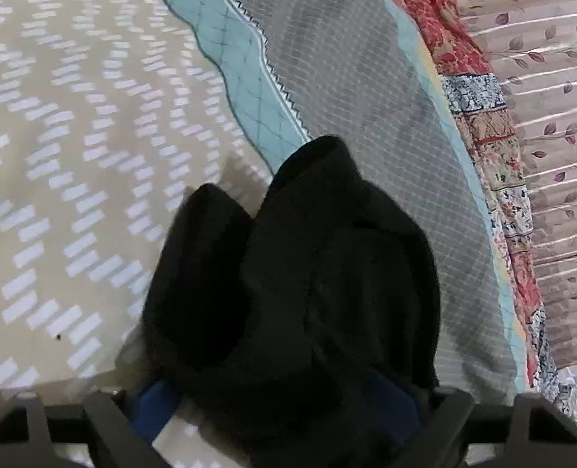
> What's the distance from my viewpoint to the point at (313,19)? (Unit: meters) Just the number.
0.374
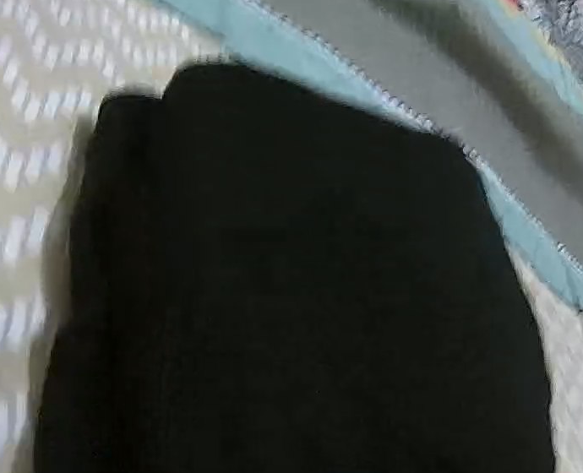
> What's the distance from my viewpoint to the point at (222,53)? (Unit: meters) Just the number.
0.330
